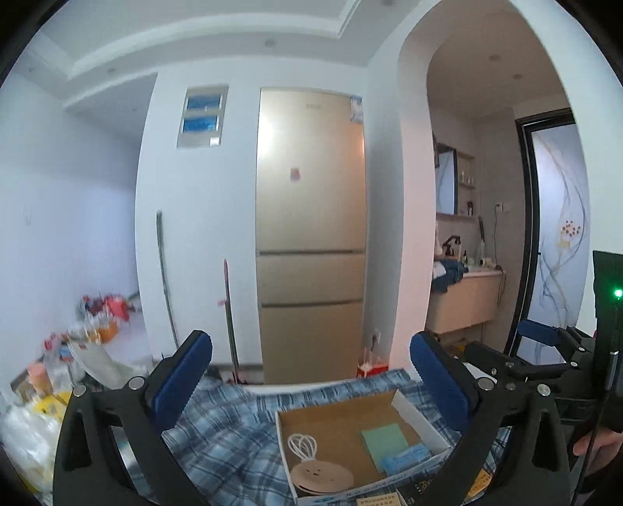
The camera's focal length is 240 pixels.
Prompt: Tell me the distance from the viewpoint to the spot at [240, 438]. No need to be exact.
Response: Approx. 0.31 metres.

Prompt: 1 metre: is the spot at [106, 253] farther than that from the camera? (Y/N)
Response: Y.

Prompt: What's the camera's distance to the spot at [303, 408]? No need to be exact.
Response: Approx. 0.37 metres.

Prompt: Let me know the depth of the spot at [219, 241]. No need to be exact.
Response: Approx. 1.50 metres.

